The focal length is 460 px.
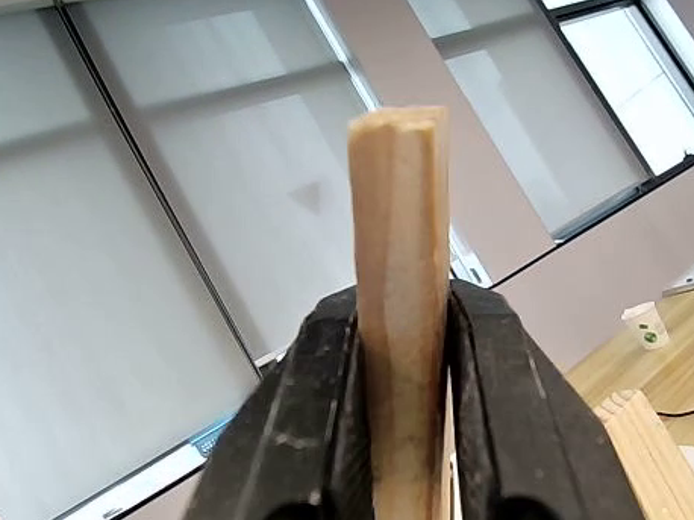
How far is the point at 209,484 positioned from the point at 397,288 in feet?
0.125

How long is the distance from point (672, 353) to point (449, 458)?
3.340 feet

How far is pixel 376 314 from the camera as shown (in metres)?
0.077

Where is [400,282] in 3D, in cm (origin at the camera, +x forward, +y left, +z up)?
(7.5, -0.9, -0.4)

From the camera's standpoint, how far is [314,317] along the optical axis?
8.2 cm

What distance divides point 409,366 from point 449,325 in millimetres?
10

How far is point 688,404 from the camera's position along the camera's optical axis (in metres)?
0.655

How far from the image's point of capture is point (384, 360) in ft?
0.252

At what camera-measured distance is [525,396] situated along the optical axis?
0.059 metres

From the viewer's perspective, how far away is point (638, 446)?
0.196 meters

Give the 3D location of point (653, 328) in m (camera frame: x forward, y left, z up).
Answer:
(0.961, -0.693, -0.154)

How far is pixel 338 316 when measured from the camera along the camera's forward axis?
0.082 meters

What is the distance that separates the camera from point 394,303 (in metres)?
0.076

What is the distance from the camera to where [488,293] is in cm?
8.2

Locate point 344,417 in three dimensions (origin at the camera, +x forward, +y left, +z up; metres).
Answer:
(0.061, 0.000, -0.021)
